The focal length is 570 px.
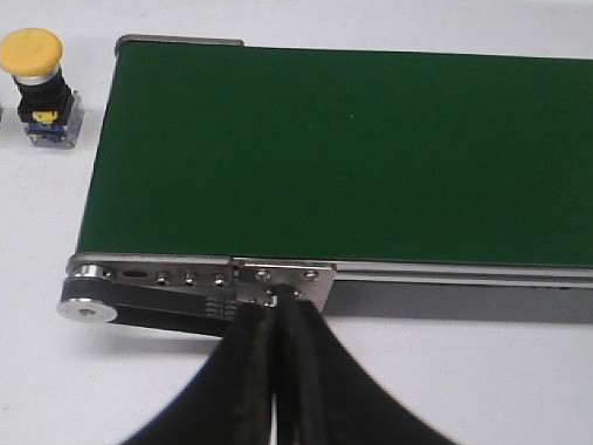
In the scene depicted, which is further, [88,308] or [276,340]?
[88,308]

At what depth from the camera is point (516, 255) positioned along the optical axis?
0.300 metres

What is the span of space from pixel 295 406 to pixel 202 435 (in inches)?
0.88

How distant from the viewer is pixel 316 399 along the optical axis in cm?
7.6

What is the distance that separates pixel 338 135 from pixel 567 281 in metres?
0.143

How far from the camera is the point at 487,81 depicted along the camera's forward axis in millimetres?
365

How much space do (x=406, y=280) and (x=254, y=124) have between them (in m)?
0.122

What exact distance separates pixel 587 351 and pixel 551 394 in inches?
1.49

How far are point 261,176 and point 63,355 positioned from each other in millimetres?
149

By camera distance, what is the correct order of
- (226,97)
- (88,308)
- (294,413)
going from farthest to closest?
(226,97) → (88,308) → (294,413)

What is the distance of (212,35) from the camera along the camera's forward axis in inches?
18.26

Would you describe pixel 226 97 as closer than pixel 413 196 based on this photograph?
No

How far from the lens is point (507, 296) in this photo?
36.5 centimetres

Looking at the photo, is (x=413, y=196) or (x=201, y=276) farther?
(x=413, y=196)

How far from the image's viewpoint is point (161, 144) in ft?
1.040

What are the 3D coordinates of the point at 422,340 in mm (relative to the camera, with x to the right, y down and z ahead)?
(75, 70, 348)

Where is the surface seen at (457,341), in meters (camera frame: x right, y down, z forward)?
(0.095, 0.070, 0.349)

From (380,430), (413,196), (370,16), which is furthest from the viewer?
(370,16)

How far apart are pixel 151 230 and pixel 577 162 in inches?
9.46

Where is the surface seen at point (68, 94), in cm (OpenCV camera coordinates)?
(-15.1, -8.5, 37.6)

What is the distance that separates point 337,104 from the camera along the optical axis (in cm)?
34.4

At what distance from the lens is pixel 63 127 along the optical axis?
1.226ft

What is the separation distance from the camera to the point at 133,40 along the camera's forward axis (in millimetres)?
355
